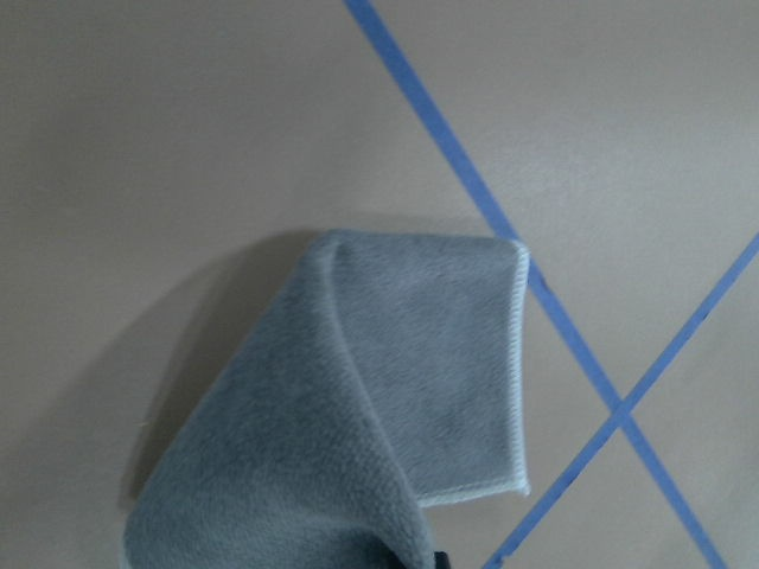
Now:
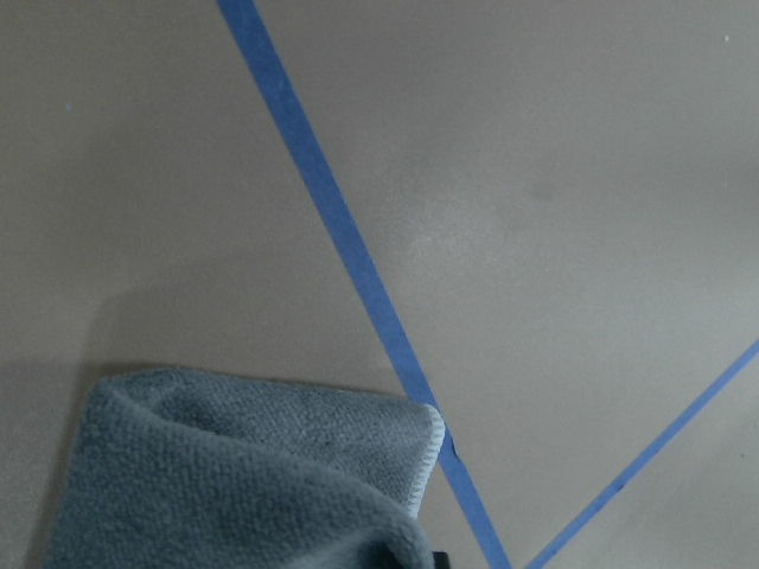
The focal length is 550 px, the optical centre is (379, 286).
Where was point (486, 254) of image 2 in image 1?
[537, 111]
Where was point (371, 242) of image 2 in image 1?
[443, 110]
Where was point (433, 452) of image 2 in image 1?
[523, 273]
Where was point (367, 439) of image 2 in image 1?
[470, 267]
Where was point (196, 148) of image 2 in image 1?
[304, 53]
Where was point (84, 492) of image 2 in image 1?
[279, 302]
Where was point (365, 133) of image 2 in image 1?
[422, 23]
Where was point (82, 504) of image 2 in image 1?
[279, 310]
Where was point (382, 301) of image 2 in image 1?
[460, 159]
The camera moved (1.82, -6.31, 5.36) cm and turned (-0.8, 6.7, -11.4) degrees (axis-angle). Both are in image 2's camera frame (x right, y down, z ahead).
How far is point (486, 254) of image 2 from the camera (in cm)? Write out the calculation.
Match in image 1: (537, 111)
Lens distortion: small
With the camera's turn undone = (537, 111) rotated by (0.8, -6.7, 11.4) degrees = (501, 135)
Shift in y = 135 - 254 = -119 px
Pixels from centre = 135 - 286 = -151 px
Depth = (focal length · move down - pixels from centre · move ahead) / shift = (550 · (-6.31) - (-151) · 5.36) / (-119) = (-3470.5 - (-809.36)) / (-119) = -2661.14 / (-119) = 22.4 cm
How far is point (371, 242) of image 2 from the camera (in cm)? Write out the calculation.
Match in image 1: (443, 110)
Lens distortion: small
With the camera's turn undone = (443, 110) rotated by (0.8, -6.7, 11.4) degrees = (413, 113)
Shift in y = 113 - 242 = -129 px
Pixels from centre = 113 - 286 = -173 px
Depth = (focal length · move down - pixels from centre · move ahead) / shift = (550 · (-6.31) - (-173) · 5.36) / (-129) = (-3470.5 - (-927.28)) / (-129) = -2543.22 / (-129) = 19.7 cm
